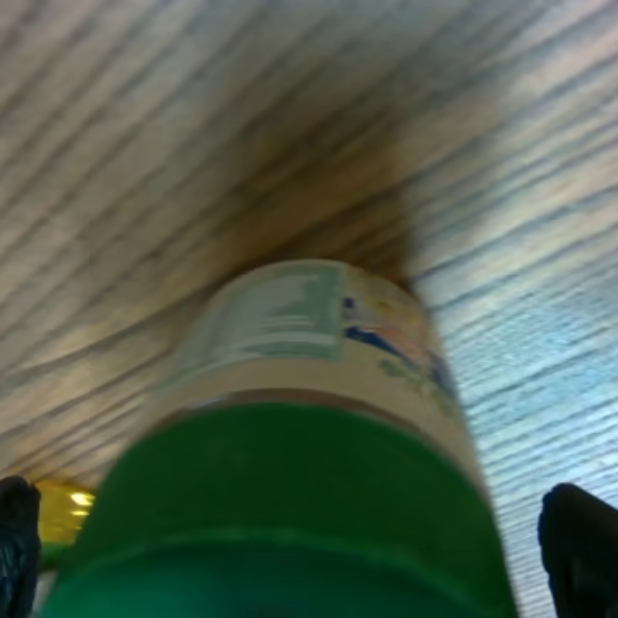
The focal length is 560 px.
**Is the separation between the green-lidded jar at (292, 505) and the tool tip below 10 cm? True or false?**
true

